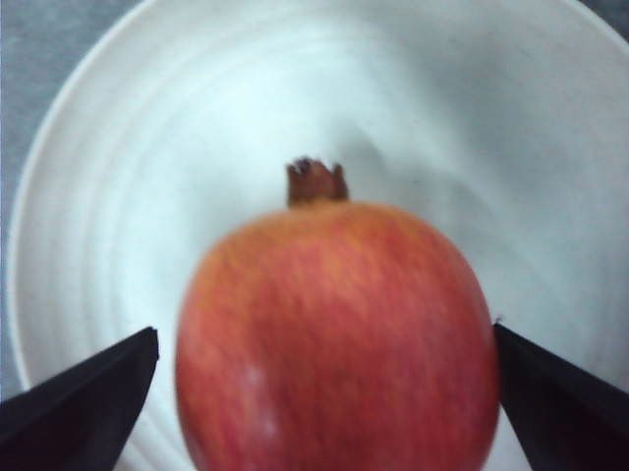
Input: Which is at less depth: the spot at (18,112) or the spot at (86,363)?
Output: The spot at (86,363).
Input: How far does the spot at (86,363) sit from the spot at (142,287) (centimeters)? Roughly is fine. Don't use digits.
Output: Six centimetres.
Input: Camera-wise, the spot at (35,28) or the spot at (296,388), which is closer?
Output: The spot at (296,388).
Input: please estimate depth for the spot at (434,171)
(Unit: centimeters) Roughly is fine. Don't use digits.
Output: Fourteen centimetres.
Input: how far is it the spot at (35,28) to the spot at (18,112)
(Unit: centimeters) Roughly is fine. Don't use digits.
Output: Three centimetres.
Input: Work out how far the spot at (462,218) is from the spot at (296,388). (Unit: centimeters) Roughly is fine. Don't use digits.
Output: Nine centimetres.
